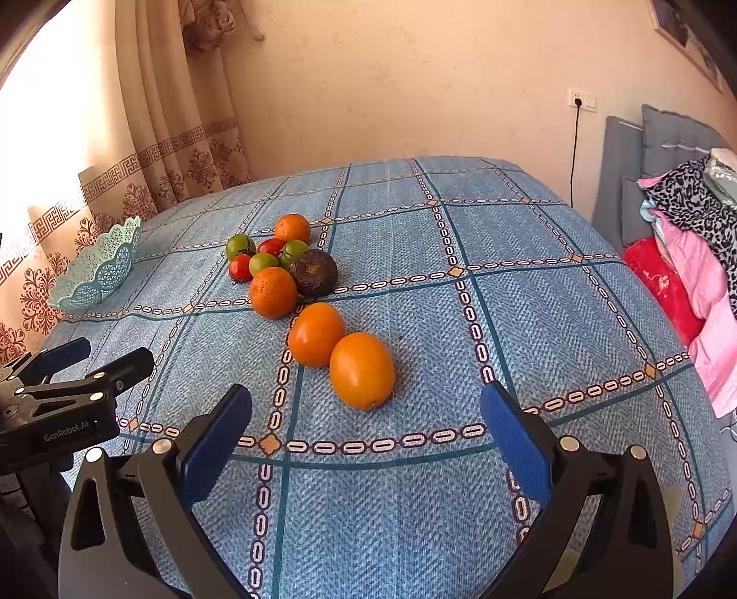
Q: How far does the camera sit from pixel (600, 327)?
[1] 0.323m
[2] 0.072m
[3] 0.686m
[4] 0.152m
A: [4] 0.152m
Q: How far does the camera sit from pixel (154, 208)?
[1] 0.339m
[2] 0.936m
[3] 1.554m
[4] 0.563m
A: [4] 0.563m
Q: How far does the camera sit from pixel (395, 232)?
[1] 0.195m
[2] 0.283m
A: [2] 0.283m
